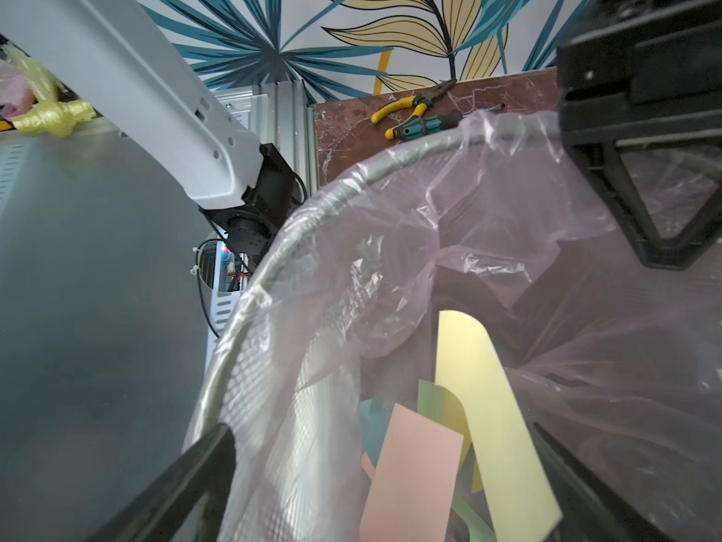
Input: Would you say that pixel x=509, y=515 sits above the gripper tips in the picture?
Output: no
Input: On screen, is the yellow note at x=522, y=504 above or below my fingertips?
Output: below
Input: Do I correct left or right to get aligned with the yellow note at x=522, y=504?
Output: right
